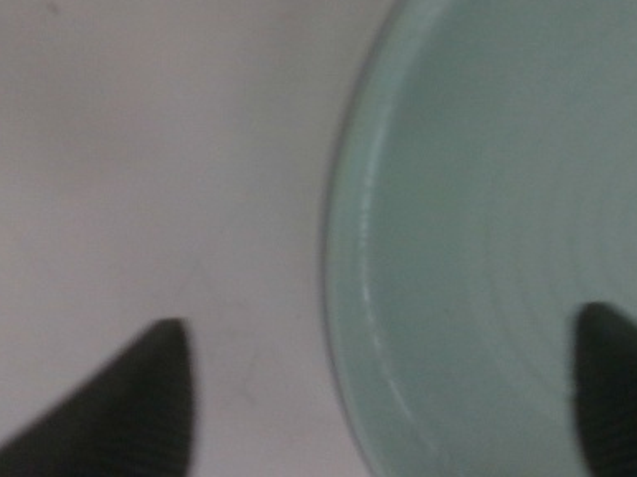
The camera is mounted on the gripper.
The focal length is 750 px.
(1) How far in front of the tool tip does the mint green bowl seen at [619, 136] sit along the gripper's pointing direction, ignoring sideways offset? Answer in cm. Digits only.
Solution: 7.5
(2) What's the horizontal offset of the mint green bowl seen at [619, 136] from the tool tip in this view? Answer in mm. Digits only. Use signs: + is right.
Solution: 59
